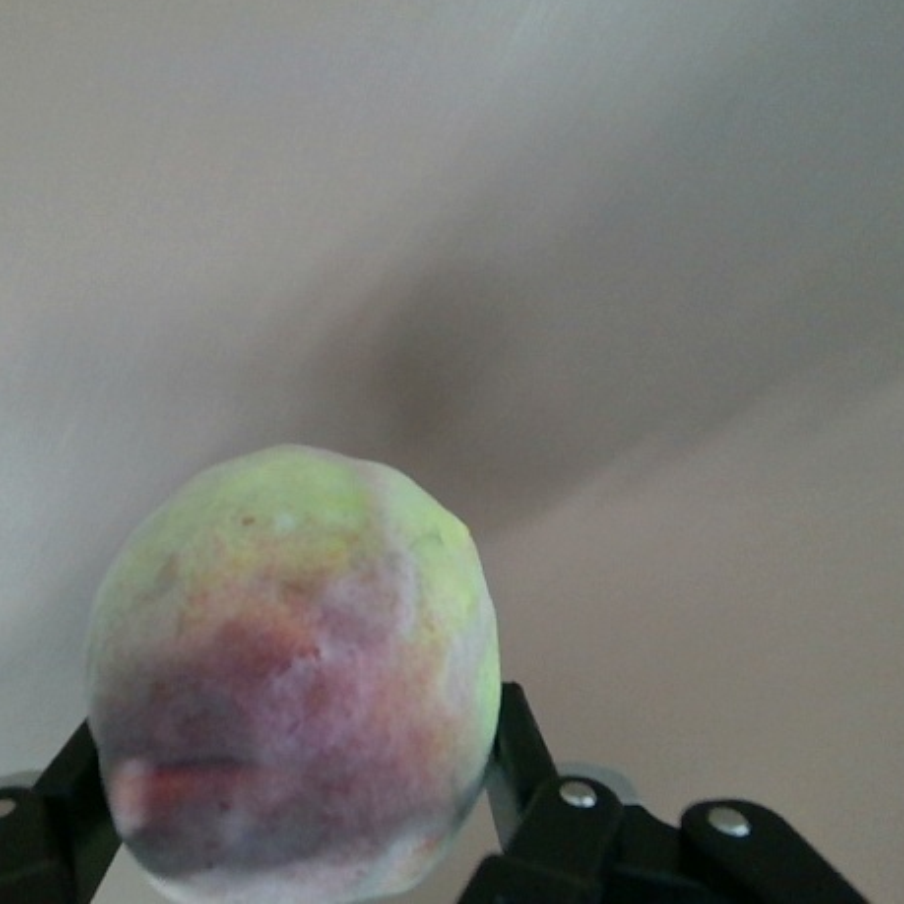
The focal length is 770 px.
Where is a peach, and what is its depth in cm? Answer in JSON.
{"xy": [294, 639], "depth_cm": 10.2}
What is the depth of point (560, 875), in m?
0.09
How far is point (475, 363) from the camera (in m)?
0.21
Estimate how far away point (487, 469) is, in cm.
22.1
